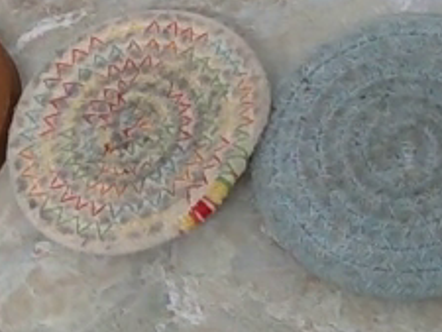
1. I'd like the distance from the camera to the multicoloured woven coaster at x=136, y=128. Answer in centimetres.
29.8 centimetres
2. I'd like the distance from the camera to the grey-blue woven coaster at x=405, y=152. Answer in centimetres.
26.6 centimetres
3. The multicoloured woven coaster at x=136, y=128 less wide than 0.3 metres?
Yes
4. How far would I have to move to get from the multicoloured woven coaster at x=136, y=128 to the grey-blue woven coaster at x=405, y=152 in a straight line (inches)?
4.0 inches
